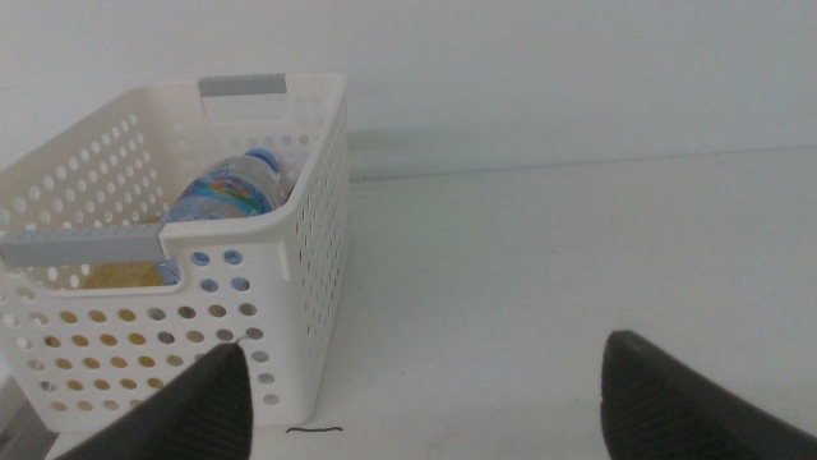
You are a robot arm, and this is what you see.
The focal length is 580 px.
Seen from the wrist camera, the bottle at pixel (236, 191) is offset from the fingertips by 11.3 cm to the left.
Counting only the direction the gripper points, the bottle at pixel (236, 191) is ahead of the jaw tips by 25.4 cm.
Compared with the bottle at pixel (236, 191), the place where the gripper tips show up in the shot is lower.
